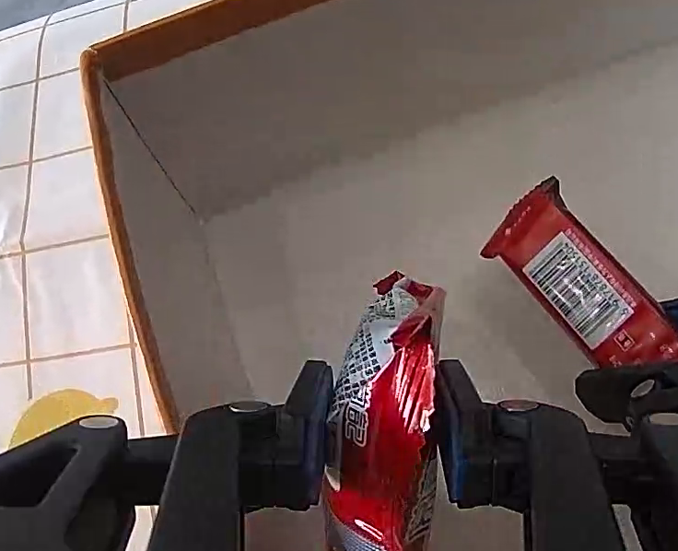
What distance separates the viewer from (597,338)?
205mm

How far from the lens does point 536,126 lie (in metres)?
0.270

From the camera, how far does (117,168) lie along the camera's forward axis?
168mm

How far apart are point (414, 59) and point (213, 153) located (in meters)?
0.077

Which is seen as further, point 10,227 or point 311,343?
point 10,227

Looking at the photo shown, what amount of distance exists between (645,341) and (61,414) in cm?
21.4

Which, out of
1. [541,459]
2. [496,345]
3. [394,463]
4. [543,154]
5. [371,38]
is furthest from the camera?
[543,154]

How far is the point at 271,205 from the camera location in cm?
26.9

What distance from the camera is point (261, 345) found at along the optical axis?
0.252 m

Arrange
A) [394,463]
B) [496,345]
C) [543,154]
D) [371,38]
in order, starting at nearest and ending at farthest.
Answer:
[394,463], [371,38], [496,345], [543,154]

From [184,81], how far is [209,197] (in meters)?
0.071

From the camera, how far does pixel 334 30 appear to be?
0.652 ft

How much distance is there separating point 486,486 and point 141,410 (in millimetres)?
180

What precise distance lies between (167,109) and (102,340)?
10.5cm

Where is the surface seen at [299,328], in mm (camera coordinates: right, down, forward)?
(-14, 19, 252)

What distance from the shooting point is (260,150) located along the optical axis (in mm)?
244

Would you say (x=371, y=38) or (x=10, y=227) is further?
(x=10, y=227)

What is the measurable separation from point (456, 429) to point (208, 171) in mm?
161

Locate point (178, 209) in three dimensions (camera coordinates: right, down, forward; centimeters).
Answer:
(-5.5, -2.2, 23.2)

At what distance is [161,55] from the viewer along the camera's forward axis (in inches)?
7.04

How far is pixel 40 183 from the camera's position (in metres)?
0.287

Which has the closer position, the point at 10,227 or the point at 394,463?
the point at 394,463

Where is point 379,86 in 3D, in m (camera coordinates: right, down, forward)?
(0.014, -0.066, 0.234)
